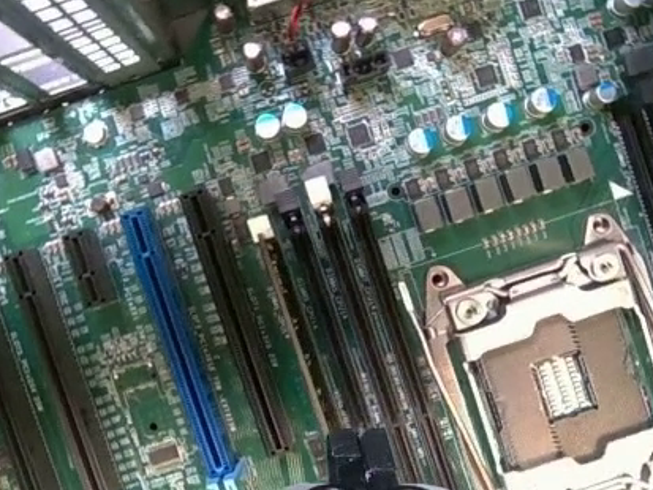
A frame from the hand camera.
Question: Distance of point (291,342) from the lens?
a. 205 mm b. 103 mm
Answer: a

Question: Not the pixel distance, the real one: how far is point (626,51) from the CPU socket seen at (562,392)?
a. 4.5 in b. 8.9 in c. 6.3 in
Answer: a

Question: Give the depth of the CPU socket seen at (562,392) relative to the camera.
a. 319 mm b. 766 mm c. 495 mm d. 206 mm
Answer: d

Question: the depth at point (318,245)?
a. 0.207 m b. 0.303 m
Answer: a

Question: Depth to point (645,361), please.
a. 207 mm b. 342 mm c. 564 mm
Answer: a

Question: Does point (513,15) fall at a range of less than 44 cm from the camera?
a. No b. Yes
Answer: b

